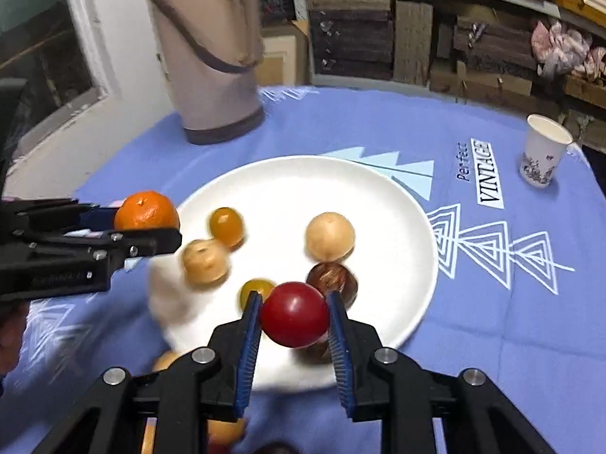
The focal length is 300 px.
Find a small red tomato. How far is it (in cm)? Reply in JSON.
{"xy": [296, 313], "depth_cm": 11.1}
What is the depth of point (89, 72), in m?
1.037
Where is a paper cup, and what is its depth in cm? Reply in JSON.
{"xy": [535, 175], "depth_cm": 29.6}
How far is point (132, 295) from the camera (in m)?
0.272
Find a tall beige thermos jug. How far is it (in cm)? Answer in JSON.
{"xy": [205, 8], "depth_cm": 33.4}
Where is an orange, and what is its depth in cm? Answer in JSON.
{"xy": [147, 209], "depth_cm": 17.5}
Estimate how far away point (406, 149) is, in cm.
39.4
